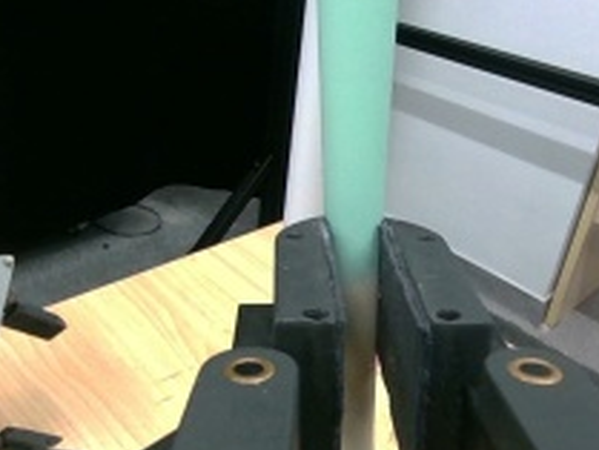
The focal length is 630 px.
A string stretched from point <374, 38> to point <528, 159> would measure 155.4 cm.
The segment joining point <245, 70> and point <362, 245> has a length of 187.6 cm.
Measured point to point, point <239, 53> and point <70, 365> are 147.6 cm apart.
Relative to the camera, point <362, 245> sits at a depth of 9.9 cm.
The distance from the camera to point <308, 310> comes out to 7.7 cm.
Looking through the camera, point <245, 70> is about 190.5 cm away.
The additional distance from the camera to point <528, 159>, beyond point <70, 365>, is 100.2 cm.
The distance from the camera to point <239, 53> comes out to 186.2 cm.
